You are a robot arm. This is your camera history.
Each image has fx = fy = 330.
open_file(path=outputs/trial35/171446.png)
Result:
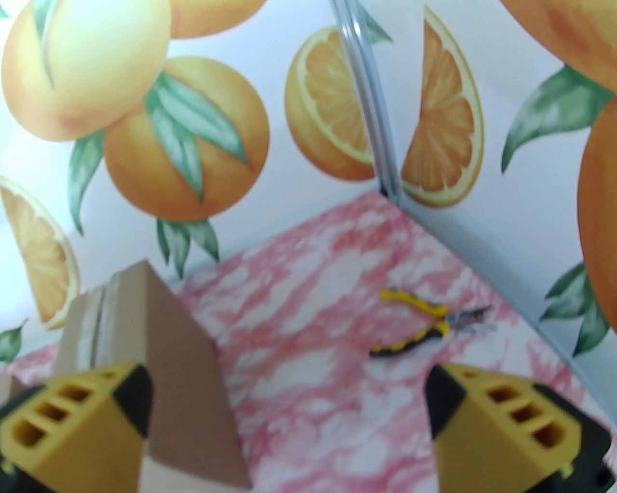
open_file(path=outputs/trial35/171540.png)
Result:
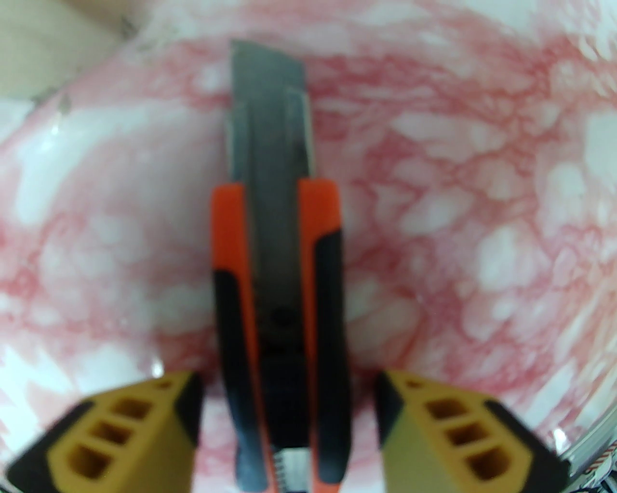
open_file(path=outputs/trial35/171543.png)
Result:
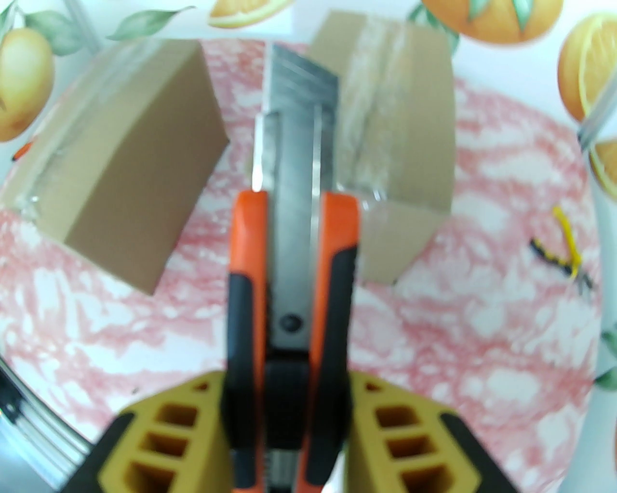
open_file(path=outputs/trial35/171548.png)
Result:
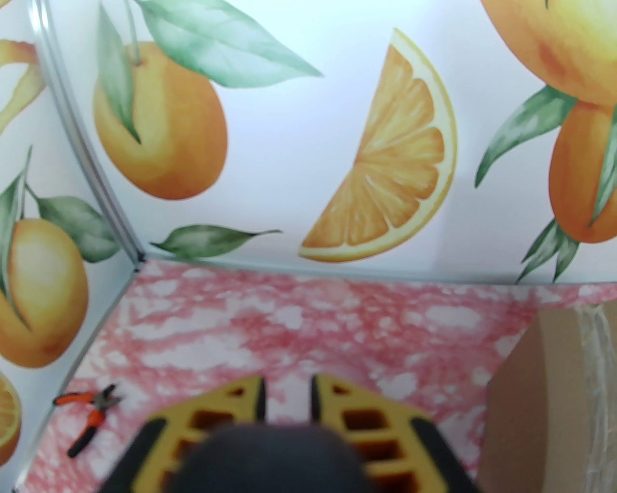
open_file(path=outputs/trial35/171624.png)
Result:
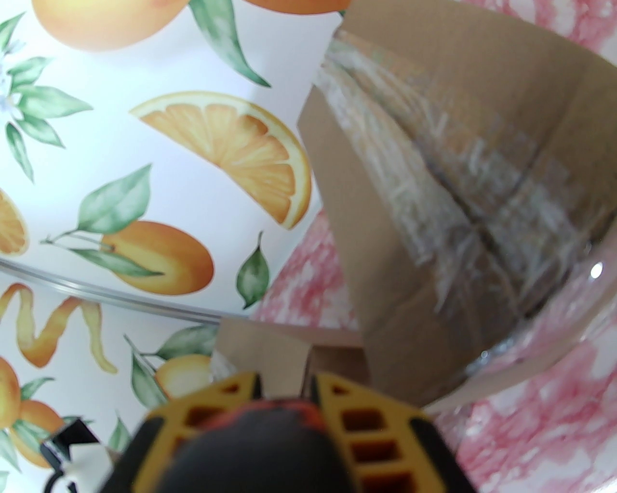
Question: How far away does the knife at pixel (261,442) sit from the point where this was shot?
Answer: Approximately 0.050 meters.

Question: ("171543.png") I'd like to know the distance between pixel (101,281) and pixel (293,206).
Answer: My estimate is 0.364 meters.

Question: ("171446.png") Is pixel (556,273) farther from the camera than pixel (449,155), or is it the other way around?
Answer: It would be pixel (449,155).

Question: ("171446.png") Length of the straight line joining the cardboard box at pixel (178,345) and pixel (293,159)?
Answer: I'd say 0.356 meters.

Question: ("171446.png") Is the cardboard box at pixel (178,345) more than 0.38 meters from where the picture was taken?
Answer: nope

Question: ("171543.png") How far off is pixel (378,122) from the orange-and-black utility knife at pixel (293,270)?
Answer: About 0.160 meters apart.

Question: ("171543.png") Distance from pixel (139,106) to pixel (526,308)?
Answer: Roughly 0.461 meters.

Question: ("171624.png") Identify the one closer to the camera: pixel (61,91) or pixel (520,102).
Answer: Pixel (520,102), it seems.

